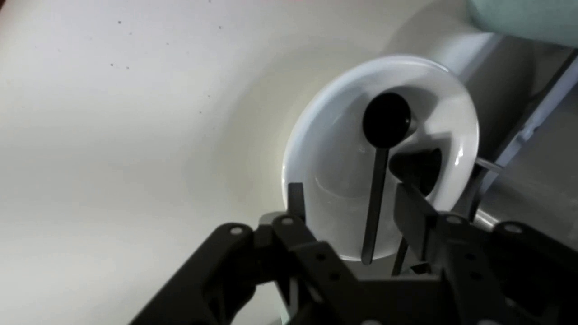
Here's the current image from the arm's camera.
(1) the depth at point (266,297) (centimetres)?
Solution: Looks like 26.7 cm.
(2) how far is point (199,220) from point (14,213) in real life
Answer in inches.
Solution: About 4.0 in, straight-line.
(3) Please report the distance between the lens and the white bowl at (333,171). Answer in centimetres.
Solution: It's 23.5 cm away.
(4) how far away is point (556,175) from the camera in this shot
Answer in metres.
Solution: About 0.193 m.
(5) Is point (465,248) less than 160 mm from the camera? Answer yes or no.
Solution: Yes
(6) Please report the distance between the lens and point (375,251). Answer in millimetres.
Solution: Looks like 244 mm.
